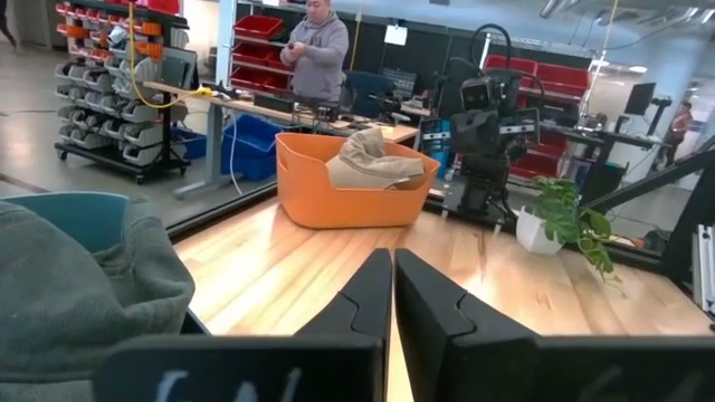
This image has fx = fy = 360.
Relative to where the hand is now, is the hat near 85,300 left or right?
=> The answer is left.
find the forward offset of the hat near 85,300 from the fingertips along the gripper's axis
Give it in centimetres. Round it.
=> About 3 cm along the axis.
